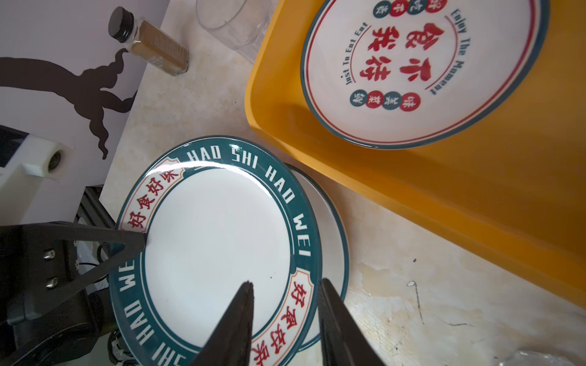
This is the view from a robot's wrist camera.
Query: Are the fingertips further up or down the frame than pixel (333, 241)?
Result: Down.
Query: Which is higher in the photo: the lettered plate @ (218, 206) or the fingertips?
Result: The lettered plate @ (218, 206).
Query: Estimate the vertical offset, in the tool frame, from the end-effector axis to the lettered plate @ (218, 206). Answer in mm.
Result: Down by 30 mm.
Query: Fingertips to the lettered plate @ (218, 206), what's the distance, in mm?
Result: 127 mm.
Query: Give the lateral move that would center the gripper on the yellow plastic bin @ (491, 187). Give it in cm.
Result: Right by 18 cm.
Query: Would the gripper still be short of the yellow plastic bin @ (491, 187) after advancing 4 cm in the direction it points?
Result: Yes.
